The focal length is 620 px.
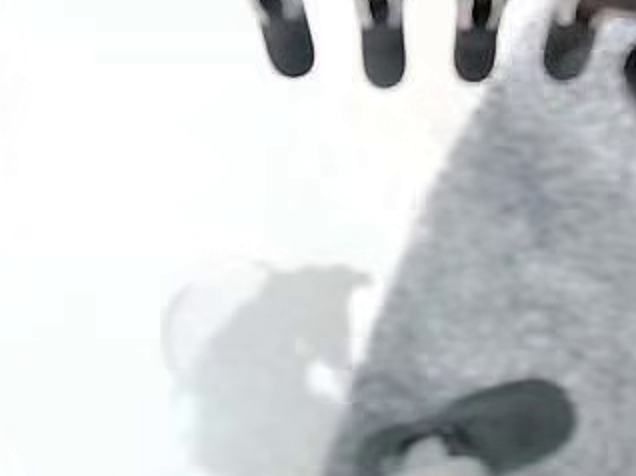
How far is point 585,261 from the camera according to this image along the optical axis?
563mm

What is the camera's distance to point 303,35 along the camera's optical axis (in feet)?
0.502

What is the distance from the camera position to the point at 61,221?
0.665 m

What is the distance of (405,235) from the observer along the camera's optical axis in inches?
23.70

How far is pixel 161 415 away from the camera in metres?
0.612

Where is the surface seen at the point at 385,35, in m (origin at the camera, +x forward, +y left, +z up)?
(0.153, -0.017, 0.051)

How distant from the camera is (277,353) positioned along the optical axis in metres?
0.602

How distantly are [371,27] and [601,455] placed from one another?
509mm

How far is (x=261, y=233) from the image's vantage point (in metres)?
0.628

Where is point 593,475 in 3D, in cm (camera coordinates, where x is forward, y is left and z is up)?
(52.5, -24.1, -21.0)

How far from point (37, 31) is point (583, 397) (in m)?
0.668

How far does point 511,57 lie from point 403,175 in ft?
0.558

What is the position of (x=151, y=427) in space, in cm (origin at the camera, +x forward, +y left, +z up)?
(61.1, 14.7, -17.2)

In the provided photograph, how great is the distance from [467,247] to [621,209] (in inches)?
6.19

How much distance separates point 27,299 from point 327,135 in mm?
325

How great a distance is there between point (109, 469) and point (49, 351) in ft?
0.407

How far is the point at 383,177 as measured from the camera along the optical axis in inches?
24.36

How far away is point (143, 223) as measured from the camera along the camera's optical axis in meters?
0.650
